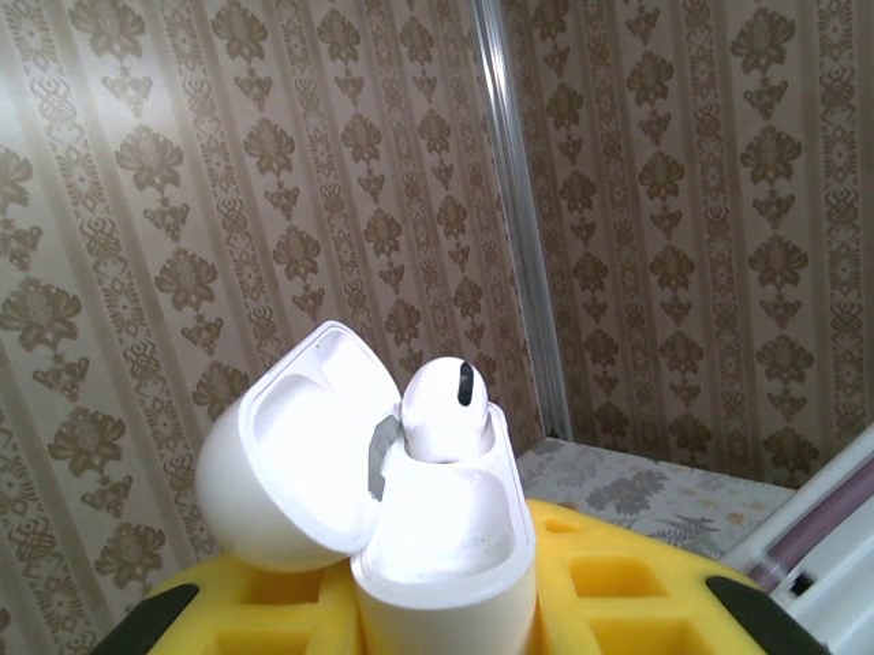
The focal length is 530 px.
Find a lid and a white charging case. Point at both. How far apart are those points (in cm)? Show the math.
Lid: pixel (292, 457), depth ≈ 5.9 cm
White charging case: pixel (441, 549), depth ≈ 6.2 cm
Gap across the image ≈ 2.0 cm
Depth gap = 6.2 - 5.9 = 0.3 cm
Straight-line distance = √(gap across the image² + depth gap²) = √(2.0² + 0.3²) = 2.0 cm
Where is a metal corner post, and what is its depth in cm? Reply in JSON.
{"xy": [501, 108], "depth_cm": 90.5}
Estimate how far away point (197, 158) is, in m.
0.609
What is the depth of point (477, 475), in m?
0.074
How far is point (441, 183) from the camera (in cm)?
85.4
